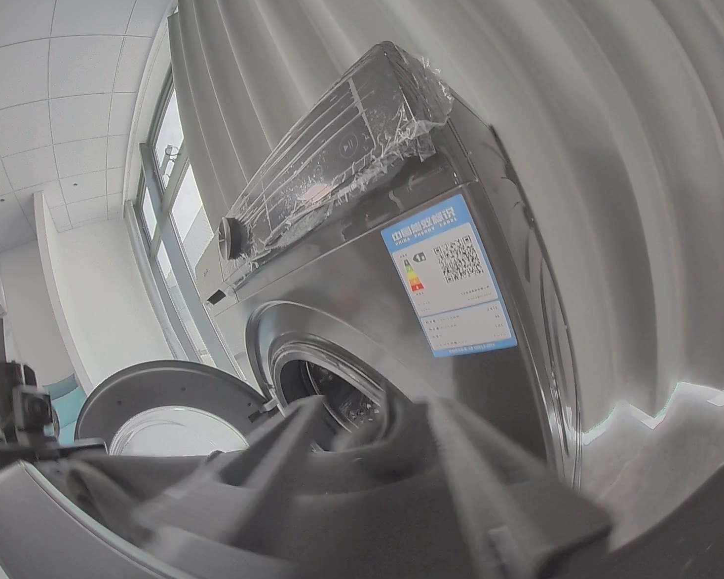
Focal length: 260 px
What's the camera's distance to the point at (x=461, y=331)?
Around 7.0 inches.
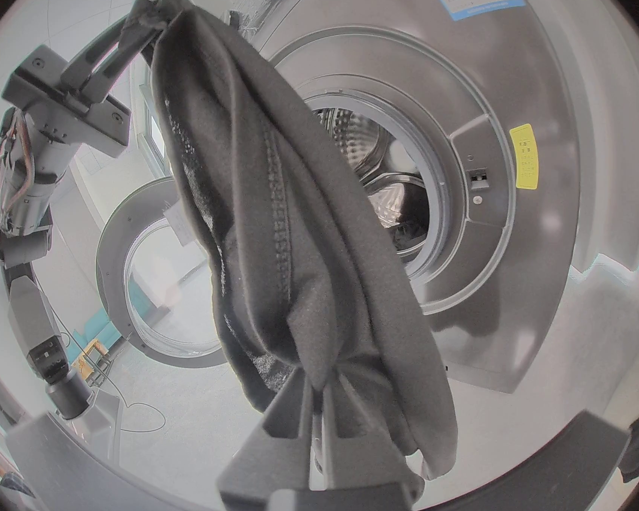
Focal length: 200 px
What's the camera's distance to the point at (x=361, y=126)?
Around 17.7 inches.
